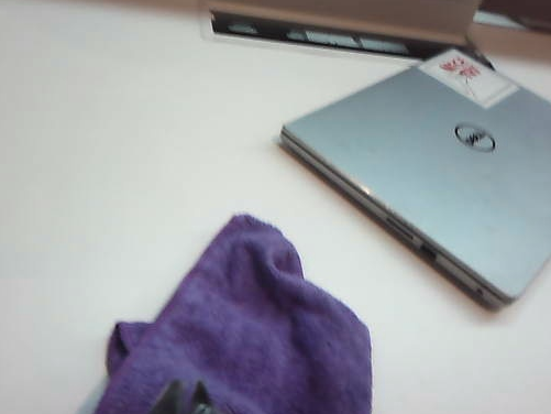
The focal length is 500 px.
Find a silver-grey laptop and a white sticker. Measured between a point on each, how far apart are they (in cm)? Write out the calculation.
Silver-grey laptop: at (448, 150), depth ≈ 46.2 cm
White sticker: at (452, 67), depth ≈ 58.6 cm
Gap in the image plane ≈ 12.3 cm
Depth gap = 58.6 - 46.2 = 12.4 cm
Distance = √(gap in the image plane² + depth gap²) = √(12.3² + 12.4²) = 17.5 cm
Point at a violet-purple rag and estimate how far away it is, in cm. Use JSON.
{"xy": [278, 352], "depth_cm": 29.4}
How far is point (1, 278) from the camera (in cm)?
30.6
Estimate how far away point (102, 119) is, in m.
0.43
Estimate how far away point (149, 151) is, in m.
0.41
